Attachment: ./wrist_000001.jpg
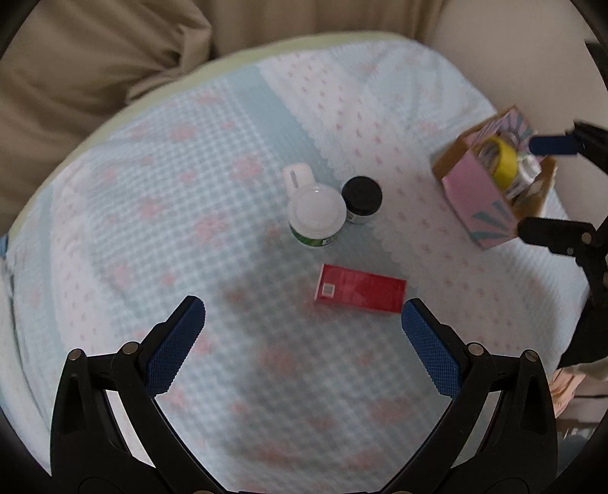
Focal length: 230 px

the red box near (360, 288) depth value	10.1in
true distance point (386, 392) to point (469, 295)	7.6in
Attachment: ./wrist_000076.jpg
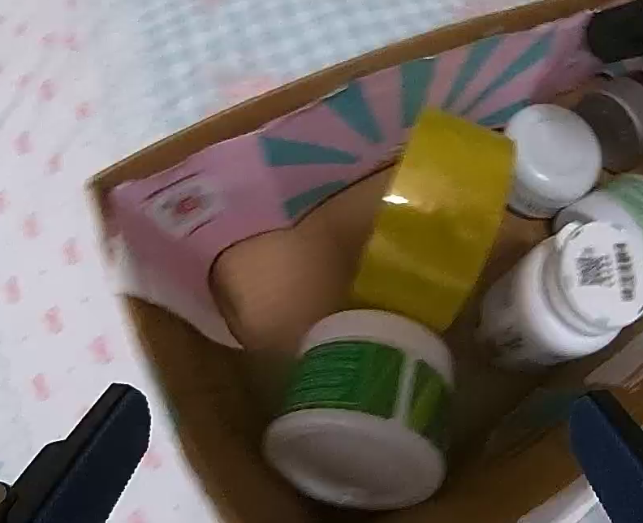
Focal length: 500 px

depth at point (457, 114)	9.6in
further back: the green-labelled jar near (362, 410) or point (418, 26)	point (418, 26)
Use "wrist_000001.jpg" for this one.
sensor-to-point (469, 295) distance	11.4in
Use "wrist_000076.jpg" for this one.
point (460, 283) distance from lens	6.9in
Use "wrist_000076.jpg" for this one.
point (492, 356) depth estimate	9.0in
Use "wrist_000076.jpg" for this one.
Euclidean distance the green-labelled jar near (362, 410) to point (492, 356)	3.7in
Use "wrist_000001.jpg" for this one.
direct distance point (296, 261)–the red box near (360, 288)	3.5in
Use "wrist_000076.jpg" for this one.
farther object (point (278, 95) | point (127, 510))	point (127, 510)
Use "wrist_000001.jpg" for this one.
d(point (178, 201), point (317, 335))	10.9in
